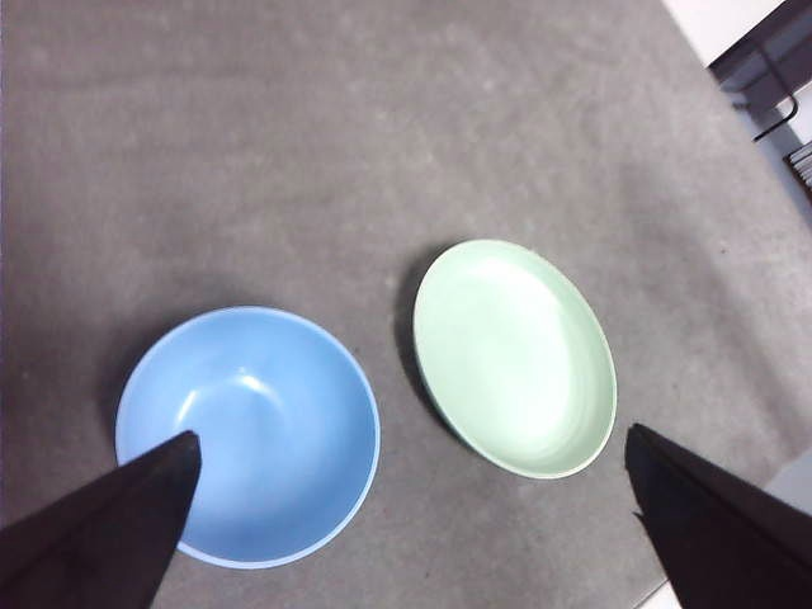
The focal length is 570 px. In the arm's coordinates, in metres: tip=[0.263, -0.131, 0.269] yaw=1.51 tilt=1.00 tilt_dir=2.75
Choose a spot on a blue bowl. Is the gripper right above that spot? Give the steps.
Blue bowl: pixel (260, 425)
Where the gripper would land: (208, 584)
Gap right in the image ≈ 0.014 m
Gap up in the image ≈ 0.088 m
Image right, in the arm's axes = (cos(yaw), sin(yaw)) = (cos(1.51), sin(1.51)) = (0.061, 0.998)
Image up, in the arm's axes = (-sin(yaw), cos(yaw)) = (-0.998, 0.061)
Move = gap right · image right + gap up · image up = 0.014 · (0.061, 0.998) + 0.088 · (-0.998, 0.061) = (-0.087, 0.019) m
Target = tip + move = (0.263, -0.131) + (-0.087, 0.019) = (0.176, -0.112) m
Distance to move = √((-0.087)² + 0.019²) = 0.089 m
Lined up (within 0.02 m)? 0.089 ≥ 0.02, so no
